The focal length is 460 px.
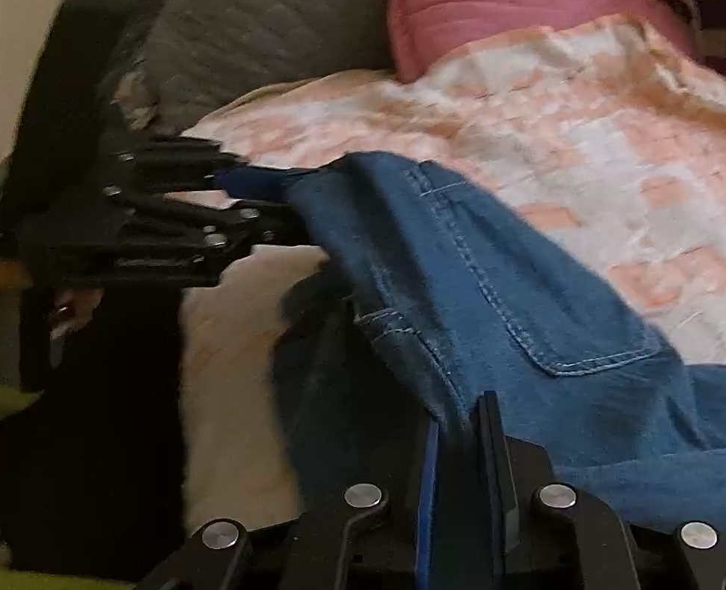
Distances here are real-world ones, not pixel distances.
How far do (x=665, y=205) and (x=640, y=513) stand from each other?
311mm

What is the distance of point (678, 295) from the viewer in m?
0.248

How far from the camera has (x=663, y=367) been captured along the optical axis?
0.139m

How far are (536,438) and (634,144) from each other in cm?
40.6

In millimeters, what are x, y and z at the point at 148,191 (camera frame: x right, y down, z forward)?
(-112, -52, 213)

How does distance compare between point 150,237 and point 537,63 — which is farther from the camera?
point 537,63

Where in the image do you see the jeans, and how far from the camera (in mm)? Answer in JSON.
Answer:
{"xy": [528, 308], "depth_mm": 153}

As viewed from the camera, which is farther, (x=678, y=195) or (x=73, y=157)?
(x=678, y=195)

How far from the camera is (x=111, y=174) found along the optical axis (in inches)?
7.25

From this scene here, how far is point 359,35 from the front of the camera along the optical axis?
2.025 feet

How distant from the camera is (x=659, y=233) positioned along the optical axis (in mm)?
294

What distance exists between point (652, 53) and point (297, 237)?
54.6cm

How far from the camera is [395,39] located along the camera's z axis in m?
0.569

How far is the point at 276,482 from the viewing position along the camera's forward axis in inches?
8.02

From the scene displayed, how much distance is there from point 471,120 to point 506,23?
177 millimetres

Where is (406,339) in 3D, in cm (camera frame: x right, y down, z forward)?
(1.3, 1.3, 13.5)

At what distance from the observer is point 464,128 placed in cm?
44.3

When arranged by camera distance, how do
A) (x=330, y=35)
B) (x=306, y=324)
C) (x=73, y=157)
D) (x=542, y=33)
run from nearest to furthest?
1. (x=73, y=157)
2. (x=306, y=324)
3. (x=542, y=33)
4. (x=330, y=35)
